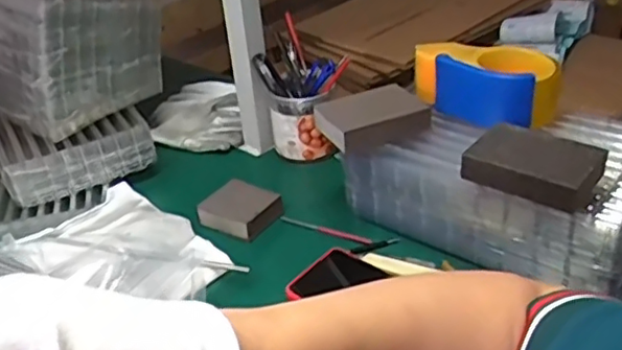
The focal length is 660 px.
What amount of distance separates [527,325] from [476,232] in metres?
0.292

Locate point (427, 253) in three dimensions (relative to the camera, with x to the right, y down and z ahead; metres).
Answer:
(0.115, 0.077, 0.652)

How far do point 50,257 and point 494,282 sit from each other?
48.2cm

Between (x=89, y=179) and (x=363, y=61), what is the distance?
62.7 cm

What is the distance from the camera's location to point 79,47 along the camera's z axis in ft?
2.379

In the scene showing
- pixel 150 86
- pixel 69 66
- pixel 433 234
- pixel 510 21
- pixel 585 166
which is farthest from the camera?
pixel 510 21

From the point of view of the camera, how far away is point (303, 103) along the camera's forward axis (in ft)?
2.499

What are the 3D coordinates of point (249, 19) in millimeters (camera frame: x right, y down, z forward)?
(-68, -172, 728)

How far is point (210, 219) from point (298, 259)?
10.7 centimetres

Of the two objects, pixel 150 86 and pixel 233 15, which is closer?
pixel 233 15

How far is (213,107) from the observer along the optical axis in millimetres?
894

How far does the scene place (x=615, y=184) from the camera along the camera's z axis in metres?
0.569

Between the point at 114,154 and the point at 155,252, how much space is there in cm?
15.2

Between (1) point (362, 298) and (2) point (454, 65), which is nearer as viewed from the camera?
(1) point (362, 298)

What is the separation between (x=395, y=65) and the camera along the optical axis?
3.855 ft

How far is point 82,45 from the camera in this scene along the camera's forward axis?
2.380 ft

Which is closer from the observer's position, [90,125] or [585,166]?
[585,166]

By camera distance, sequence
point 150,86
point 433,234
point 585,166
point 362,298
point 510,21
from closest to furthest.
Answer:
point 362,298 < point 585,166 < point 433,234 < point 150,86 < point 510,21

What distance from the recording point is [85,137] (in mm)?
762

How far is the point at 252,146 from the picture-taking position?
0.832 meters

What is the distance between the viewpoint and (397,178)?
63.8cm

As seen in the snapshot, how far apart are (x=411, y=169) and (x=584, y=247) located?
0.554ft

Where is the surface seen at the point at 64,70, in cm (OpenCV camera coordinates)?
(-27.0, -11.4, 72.0)
